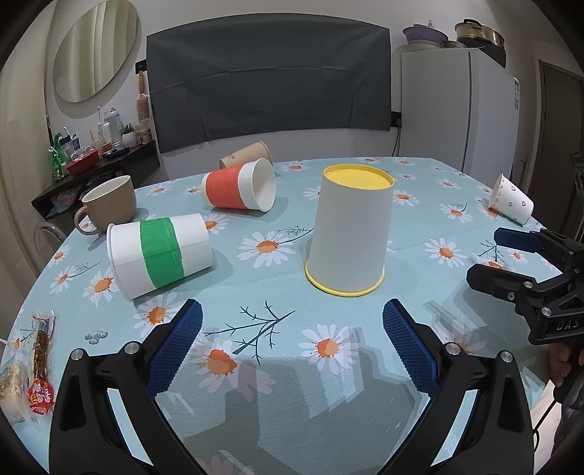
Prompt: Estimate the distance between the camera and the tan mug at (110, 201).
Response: 25.5 centimeters

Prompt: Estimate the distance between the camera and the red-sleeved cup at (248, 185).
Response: 26.1 centimeters

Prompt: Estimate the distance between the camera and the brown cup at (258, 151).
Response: 39.3 centimeters

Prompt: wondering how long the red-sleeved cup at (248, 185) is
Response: 10.5 centimeters

